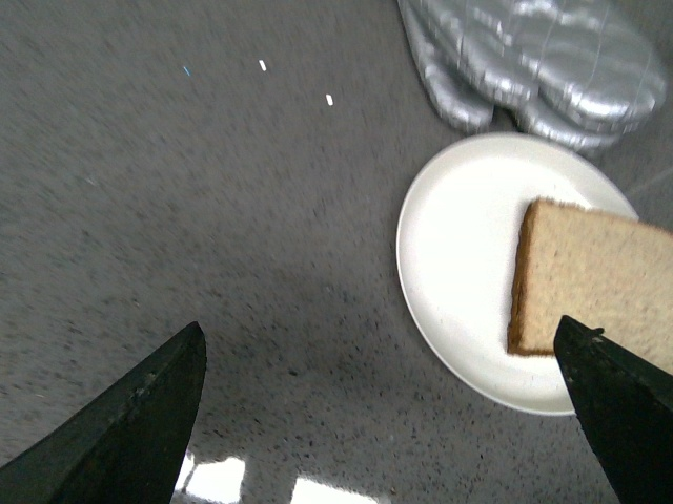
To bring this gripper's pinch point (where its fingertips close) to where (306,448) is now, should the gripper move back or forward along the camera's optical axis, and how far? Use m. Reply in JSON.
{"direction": "forward", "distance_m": 0.126}

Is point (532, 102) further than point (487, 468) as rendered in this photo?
Yes

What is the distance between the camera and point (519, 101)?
283 mm

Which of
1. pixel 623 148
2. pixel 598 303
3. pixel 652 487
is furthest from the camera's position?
pixel 623 148

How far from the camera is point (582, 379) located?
3.51 inches

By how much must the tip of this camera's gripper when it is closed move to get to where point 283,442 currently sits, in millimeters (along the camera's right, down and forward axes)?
(-39, 82, 125)

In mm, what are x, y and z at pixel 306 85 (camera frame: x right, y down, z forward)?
(-22, -128, 310)

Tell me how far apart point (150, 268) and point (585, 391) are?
8.88 inches

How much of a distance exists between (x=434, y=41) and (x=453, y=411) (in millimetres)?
260

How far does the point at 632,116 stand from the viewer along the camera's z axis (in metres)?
0.29

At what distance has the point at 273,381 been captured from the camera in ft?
0.78

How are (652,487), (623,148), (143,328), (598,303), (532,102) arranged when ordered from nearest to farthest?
(652,487) < (143,328) < (598,303) < (532,102) < (623,148)

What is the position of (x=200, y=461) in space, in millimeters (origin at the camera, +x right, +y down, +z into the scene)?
(-71, 106, 217)

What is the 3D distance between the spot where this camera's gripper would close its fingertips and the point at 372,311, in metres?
0.16

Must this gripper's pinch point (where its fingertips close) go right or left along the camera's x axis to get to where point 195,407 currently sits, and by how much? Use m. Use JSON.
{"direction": "left", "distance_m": 0.042}

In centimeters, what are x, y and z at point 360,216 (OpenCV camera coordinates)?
(1.6, -2.8, 28.1)

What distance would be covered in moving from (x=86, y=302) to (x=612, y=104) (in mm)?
363

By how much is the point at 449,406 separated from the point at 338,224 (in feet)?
0.43

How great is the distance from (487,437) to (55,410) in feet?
0.78

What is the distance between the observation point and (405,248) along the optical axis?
27.3 centimetres

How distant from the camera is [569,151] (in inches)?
12.45

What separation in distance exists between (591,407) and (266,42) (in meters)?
0.32

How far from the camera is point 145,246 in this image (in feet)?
0.81

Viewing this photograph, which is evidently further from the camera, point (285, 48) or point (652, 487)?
point (285, 48)

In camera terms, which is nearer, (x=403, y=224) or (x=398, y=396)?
(x=398, y=396)

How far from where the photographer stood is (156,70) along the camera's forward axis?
11.44 inches

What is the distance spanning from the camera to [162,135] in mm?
275
